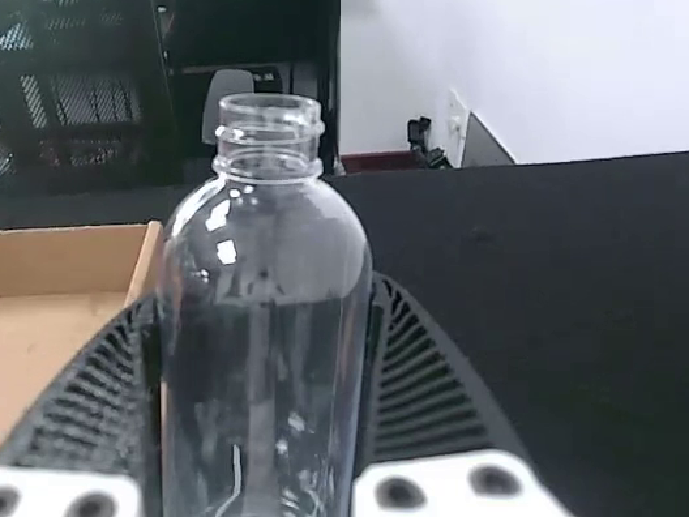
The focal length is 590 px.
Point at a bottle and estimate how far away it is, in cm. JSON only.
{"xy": [265, 287], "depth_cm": 10.6}
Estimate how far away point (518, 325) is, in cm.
33.3
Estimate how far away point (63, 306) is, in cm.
37.9
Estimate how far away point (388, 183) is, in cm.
47.0
